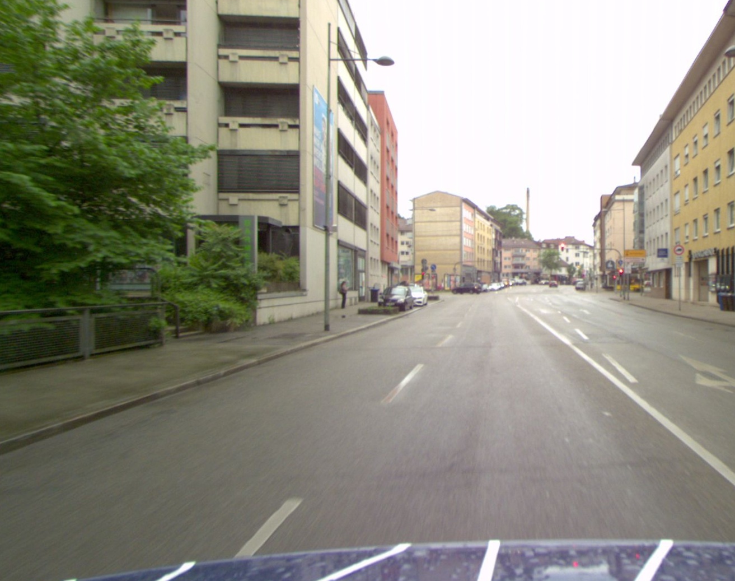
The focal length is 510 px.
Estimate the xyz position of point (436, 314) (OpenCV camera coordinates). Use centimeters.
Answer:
(397, 132, 2783)

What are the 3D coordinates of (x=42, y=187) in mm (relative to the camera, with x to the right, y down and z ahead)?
(-6460, -2156, 12706)

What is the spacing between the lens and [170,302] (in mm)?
16640

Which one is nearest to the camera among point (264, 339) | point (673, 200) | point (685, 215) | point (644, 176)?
point (264, 339)

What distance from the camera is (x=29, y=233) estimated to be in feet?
39.3

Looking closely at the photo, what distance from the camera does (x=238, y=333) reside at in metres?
17.3

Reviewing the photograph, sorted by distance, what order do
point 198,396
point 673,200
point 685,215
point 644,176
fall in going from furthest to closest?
point 644,176, point 673,200, point 685,215, point 198,396

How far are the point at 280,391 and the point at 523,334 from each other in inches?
370

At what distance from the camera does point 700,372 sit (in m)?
8.00

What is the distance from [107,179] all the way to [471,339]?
9.44 m

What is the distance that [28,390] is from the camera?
921 cm

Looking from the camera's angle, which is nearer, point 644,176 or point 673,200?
point 673,200

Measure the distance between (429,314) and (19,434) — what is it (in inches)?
881

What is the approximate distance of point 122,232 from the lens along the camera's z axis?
13.3 m

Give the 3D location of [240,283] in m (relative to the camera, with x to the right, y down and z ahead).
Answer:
(-3.76, -0.23, 17.97)

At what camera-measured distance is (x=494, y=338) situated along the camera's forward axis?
15.1 m

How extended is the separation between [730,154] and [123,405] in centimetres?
2995

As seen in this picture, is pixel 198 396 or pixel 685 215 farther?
pixel 685 215

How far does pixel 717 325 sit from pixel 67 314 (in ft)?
65.9

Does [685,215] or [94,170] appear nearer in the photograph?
[94,170]

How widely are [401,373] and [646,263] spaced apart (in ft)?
160

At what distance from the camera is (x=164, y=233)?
14.7 meters

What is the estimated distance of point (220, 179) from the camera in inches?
1003
